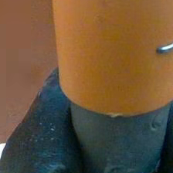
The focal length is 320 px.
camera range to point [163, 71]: 5.5 centimetres.
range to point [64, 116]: 6.8 centimetres.
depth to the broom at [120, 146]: 6.2 centimetres.
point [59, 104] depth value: 7.0 centimetres.
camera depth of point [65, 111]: 6.9 centimetres.
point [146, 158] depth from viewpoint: 6.5 centimetres.
